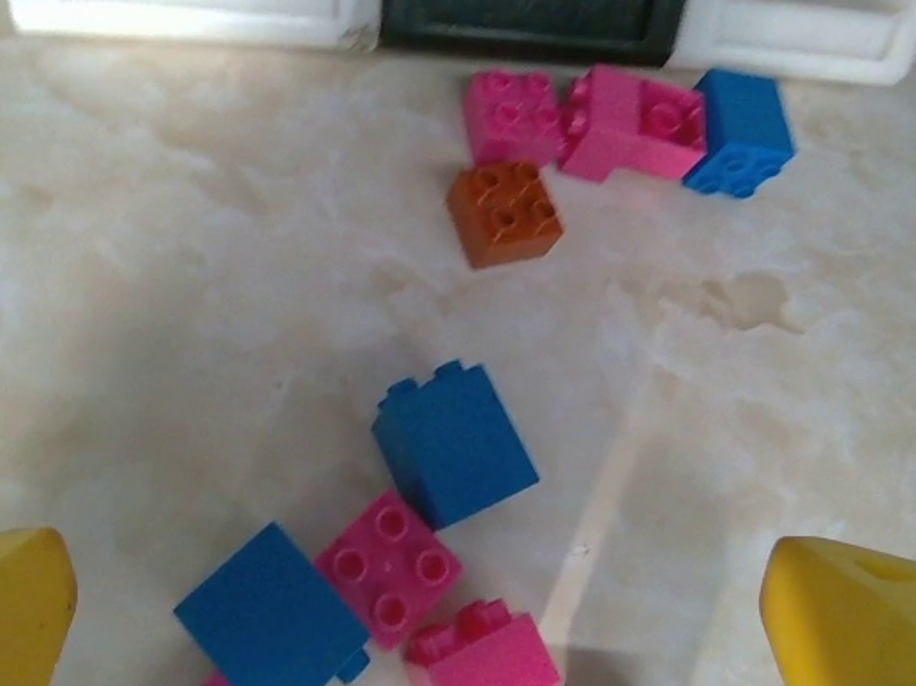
Operator: If the picture were gradually cropped from its right side, which of the blue lego near (269, 619) or the brown lego near (500, 205) would survive longer?
Robot: the blue lego
Operator: Sliding the camera sideways to centre the stray blue brick near (750, 147), which way should it move, right or left?
Robot: right
Operator: In a camera frame with z pointing forward, is the z-offset from the blue lego near (269, 619) to the stray blue brick near (750, 147) positive or negative?
Robot: positive
Operator: Which way would a fan aimed from the brown lego near (500, 205) at the blue lego near (269, 619) push the air, left or right as seen by the camera?
Robot: left
